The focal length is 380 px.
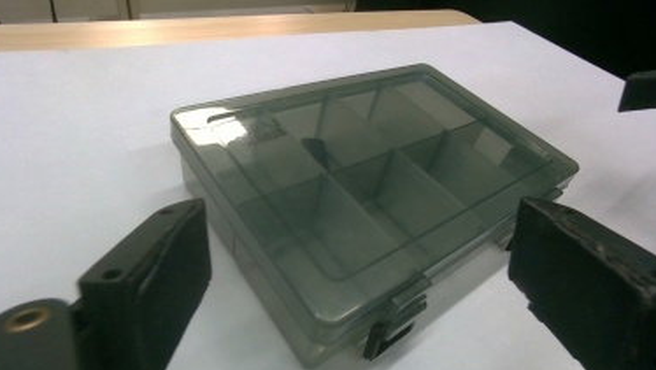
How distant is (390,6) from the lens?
4.609 feet

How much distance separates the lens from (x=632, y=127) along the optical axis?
405 mm

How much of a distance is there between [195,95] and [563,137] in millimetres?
327

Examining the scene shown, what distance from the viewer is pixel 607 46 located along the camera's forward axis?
0.916 m

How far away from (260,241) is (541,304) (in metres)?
0.096

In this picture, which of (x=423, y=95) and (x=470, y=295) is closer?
(x=470, y=295)

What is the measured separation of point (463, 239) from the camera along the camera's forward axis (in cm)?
16.9

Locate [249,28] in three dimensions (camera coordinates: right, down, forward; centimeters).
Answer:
(-9.0, -17.9, 43.8)

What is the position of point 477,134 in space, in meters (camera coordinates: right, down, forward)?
(0.098, -0.033, 0.250)

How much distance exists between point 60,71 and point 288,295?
0.253m

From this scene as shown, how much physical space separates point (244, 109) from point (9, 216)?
0.124 meters

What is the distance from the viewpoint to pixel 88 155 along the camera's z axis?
0.714ft

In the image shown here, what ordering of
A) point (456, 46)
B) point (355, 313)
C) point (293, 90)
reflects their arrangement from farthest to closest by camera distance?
point (456, 46) → point (293, 90) → point (355, 313)

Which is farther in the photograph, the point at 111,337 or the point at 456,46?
the point at 456,46

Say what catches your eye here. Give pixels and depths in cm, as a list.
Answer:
- box (370,186): 22.0 cm

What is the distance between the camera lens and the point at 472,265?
0.217m

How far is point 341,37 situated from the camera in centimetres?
41.7

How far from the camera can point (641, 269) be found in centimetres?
6.5
